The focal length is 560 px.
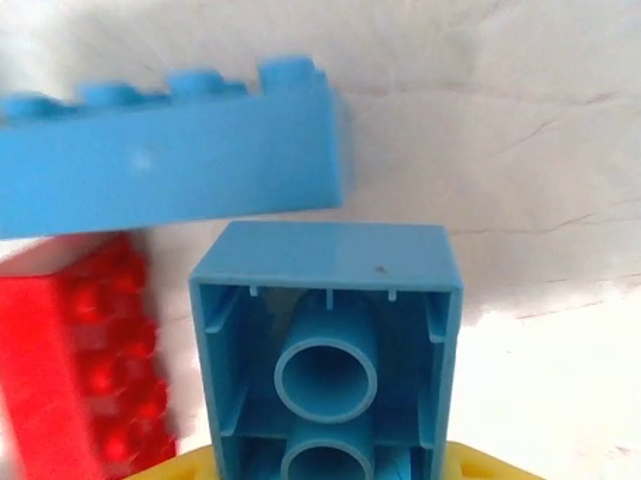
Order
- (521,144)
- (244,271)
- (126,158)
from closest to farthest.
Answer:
1. (244,271)
2. (126,158)
3. (521,144)

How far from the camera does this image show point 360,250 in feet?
0.246

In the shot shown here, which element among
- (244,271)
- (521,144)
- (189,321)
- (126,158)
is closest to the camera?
(244,271)

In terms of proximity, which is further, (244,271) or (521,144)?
(521,144)

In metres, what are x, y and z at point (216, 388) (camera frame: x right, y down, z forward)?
(-0.014, 0.020, 0.074)

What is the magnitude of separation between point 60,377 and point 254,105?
0.066m

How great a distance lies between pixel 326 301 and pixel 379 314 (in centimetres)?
1.1

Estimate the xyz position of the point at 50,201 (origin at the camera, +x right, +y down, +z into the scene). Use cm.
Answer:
(-4.7, -0.7, 9.7)

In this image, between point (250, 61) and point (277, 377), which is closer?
point (277, 377)

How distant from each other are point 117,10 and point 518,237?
0.319 feet

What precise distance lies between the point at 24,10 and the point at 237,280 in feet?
0.301

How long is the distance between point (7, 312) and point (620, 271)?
0.411 feet

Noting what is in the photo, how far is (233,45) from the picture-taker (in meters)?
0.116

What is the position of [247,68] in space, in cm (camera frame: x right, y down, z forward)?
(-1.5, -3.6, 11.7)

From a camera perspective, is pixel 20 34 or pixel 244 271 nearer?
pixel 244 271

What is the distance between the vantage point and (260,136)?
9.0 cm

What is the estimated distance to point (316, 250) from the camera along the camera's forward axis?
7.5 cm

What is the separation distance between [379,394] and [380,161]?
0.053 meters

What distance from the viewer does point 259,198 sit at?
92 mm

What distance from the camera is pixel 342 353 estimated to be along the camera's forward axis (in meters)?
0.081

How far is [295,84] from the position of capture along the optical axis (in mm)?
91

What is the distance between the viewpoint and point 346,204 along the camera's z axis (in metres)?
0.122

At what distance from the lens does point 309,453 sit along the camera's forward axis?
0.278 ft
